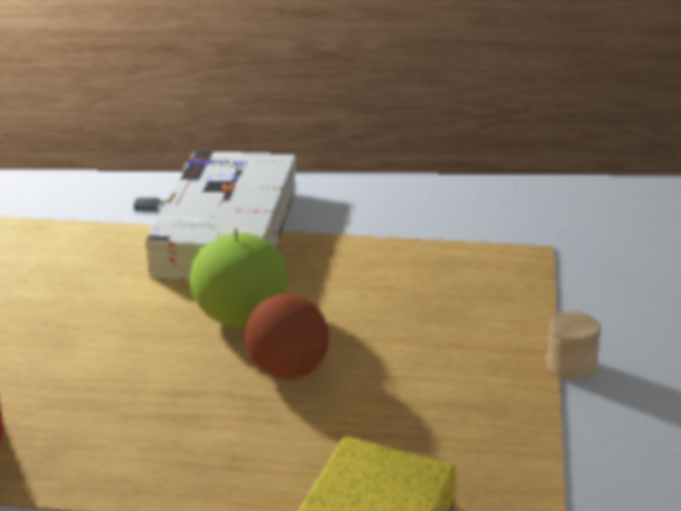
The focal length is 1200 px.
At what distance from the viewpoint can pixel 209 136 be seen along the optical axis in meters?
1.401

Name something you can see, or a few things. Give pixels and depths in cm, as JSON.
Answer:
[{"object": "cylinder", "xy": [574, 344], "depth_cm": 83.4}, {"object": "box", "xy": [219, 206], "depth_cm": 99.5}, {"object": "ball", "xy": [286, 336], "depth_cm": 81.6}]

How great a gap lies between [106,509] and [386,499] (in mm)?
174

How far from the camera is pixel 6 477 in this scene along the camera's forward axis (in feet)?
2.512

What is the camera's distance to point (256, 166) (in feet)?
3.470

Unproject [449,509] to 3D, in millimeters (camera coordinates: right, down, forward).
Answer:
(63, 150, 734)

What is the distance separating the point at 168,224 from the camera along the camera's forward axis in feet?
3.187

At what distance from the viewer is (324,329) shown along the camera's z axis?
2.732ft

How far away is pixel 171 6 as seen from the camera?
1320mm

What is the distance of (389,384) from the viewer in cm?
84.7

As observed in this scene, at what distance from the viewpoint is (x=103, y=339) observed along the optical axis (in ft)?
2.939

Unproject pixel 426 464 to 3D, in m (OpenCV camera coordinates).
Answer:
(0.050, 0.123, 0.729)
